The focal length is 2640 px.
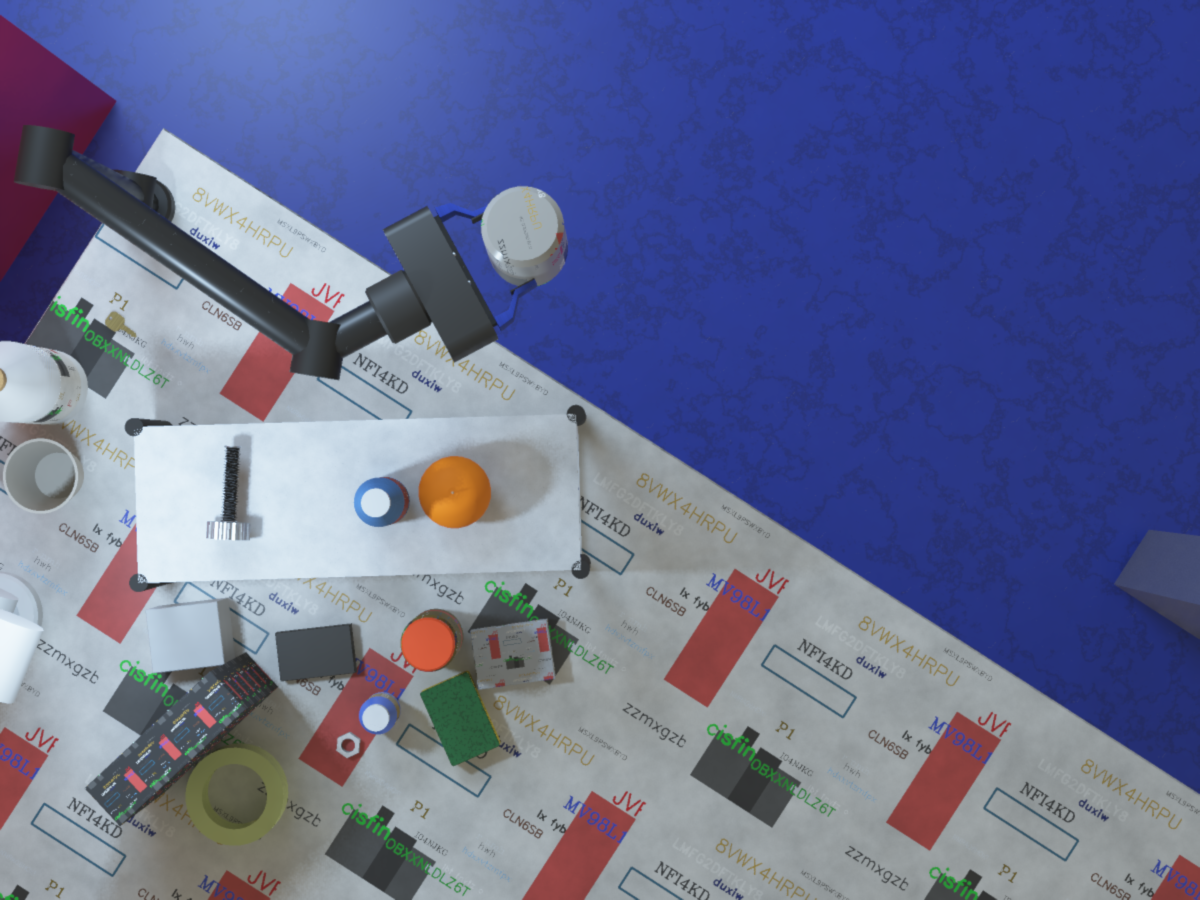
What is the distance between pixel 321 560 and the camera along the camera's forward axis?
2.910 m

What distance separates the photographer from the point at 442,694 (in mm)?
3085

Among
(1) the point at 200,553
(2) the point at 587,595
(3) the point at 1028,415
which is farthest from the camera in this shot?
(3) the point at 1028,415

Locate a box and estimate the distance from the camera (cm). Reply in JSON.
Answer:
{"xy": [190, 635], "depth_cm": 302.5}

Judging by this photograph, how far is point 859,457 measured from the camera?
3.976 meters

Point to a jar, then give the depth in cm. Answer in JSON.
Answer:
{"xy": [525, 235], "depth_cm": 268.8}

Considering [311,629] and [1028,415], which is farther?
[1028,415]

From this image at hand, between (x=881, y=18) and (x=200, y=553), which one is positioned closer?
(x=200, y=553)

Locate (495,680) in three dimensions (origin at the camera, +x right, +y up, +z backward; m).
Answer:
(-0.122, -0.270, -3.090)

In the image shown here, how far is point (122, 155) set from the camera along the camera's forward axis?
3979mm

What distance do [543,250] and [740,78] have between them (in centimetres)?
136.8

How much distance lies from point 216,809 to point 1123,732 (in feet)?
4.946

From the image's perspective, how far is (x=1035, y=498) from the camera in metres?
3.975

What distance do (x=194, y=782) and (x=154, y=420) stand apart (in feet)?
1.395

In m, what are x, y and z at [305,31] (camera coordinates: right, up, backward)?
(-0.444, 0.631, -3.979)

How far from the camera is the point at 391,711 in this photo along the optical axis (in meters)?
3.043

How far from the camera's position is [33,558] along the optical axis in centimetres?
311.8

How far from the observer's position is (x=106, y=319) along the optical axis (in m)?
3.116

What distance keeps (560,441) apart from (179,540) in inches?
17.08
